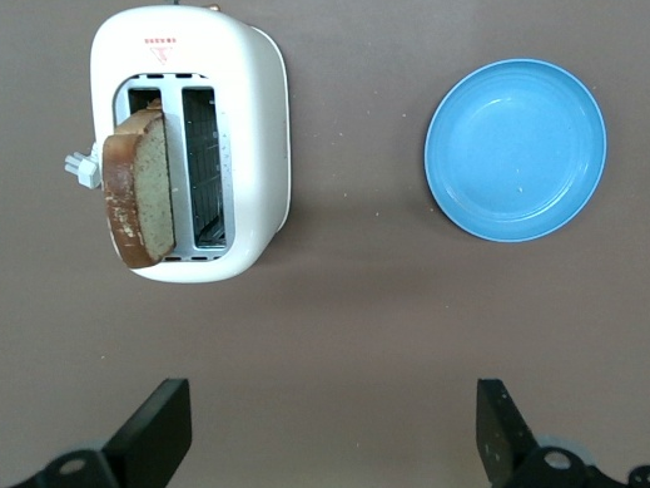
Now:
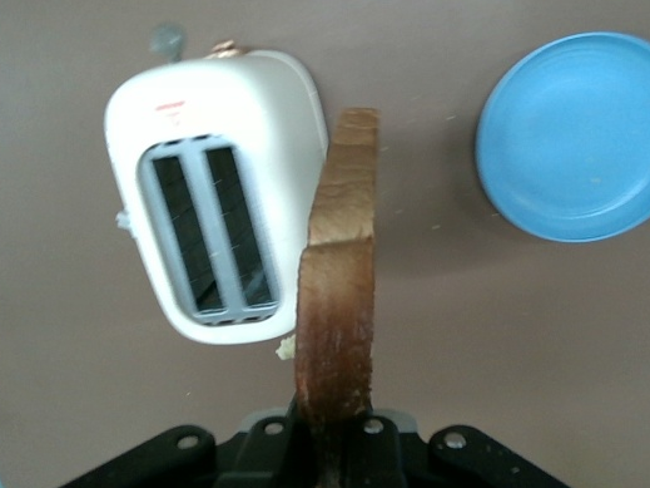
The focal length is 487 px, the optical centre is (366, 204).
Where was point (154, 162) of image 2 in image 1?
[131, 92]
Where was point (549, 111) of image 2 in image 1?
[488, 122]
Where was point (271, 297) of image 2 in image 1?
[221, 242]
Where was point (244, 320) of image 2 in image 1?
[191, 259]
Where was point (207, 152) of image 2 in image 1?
[185, 91]
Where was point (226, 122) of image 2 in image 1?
[210, 65]
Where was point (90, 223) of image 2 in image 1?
[34, 166]
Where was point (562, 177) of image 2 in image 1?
[493, 182]
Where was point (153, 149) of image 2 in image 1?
[134, 79]
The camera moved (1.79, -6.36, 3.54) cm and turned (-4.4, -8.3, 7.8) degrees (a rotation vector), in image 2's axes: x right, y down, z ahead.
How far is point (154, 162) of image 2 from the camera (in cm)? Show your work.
Same point in image 1: (131, 92)
Lens distortion: small
Corrected for the turn = (131, 92) rotated by (4.4, 8.3, -7.8) degrees = (195, 87)
Shift in y = 87 − 162 = -75 px
Pixels from centre = 87 − 204 = -117 px
Depth = (focal length × move down − pixels from centre × move ahead) ÷ shift = (487 × (-6.36) − (-117) × 3.54) ÷ (-75) = (-3097.32 − (-414.18)) ÷ (-75) = -2683.14 ÷ (-75) = 35.8 cm
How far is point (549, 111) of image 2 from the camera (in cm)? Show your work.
Same point in image 1: (488, 122)
Lens distortion: small
Corrected for the turn = (488, 122) rotated by (4.4, 8.3, -7.8) degrees = (553, 56)
Shift in y = 56 − 111 = -55 px
Pixels from centre = 56 − 204 = -148 px
Depth = (focal length × move down − pixels from centre × move ahead) ÷ shift = (487 × (-6.36) − (-148) × 3.54) ÷ (-55) = (-3097.32 − (-523.92)) ÷ (-55) = -2573.4 ÷ (-55) = 46.8 cm
